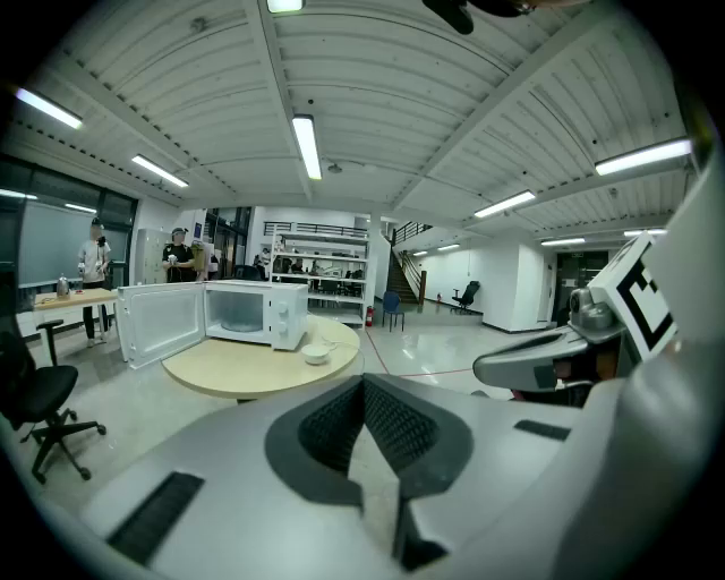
> Can you tell how far the bowl at column 317, row 355 is from the camera in meters? Leave out the unit.
0.56
> the depth at the point at column 486, row 306 in meters? Leave out the unit.
4.41
> the depth at the point at column 324, row 193 in meters? Leave out the unit.
3.53
> The point at column 355, row 384 to the bowl at column 317, row 355, how far in meters? Leave out the unit.
0.52
